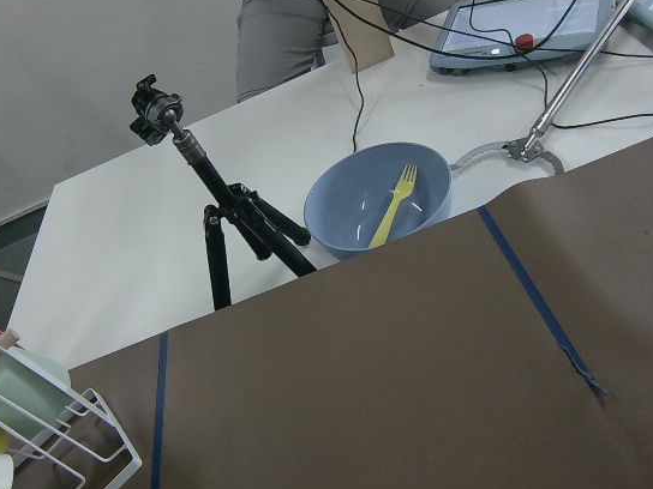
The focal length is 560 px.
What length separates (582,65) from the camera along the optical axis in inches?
32.24

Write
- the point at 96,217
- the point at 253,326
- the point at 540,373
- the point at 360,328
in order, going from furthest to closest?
the point at 96,217 → the point at 253,326 → the point at 360,328 → the point at 540,373

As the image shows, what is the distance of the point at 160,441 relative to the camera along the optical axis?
56.4 centimetres

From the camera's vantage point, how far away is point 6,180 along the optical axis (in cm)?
248.6

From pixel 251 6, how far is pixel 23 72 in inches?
52.49

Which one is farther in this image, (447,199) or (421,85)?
(421,85)

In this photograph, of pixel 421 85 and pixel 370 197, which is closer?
pixel 370 197

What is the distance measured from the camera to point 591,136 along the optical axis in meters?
0.775

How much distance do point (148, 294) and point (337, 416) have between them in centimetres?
48.6

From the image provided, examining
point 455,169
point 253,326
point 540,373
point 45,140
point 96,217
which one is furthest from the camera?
point 45,140

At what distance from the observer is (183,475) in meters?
0.530

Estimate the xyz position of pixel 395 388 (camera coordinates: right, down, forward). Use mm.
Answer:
(63, 132, 509)

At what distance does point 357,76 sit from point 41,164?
190.7 centimetres

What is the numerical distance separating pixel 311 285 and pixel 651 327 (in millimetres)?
333

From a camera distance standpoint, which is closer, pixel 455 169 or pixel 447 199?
pixel 447 199

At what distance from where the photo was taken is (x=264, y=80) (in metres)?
1.294

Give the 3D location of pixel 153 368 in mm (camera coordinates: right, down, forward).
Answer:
(-196, 141, 635)

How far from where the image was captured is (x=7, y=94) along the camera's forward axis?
2247 millimetres

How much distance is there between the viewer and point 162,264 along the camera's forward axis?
927mm

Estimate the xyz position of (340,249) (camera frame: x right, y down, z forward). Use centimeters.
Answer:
(1.6, 0.6, 65.8)

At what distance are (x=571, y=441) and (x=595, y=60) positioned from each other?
26.64 inches

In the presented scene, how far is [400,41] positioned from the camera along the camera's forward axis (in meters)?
1.144

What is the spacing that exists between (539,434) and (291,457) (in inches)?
8.37
